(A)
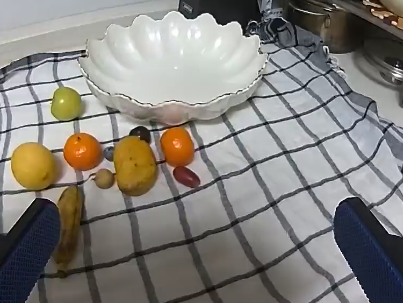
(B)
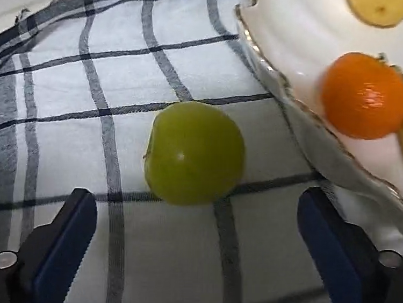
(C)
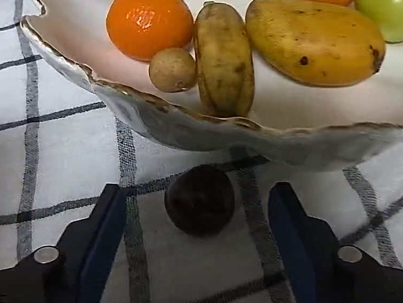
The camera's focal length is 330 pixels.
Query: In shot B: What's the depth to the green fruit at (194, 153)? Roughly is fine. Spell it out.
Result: Five inches.
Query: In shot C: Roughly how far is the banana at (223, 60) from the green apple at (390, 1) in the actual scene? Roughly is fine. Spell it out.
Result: Four inches.
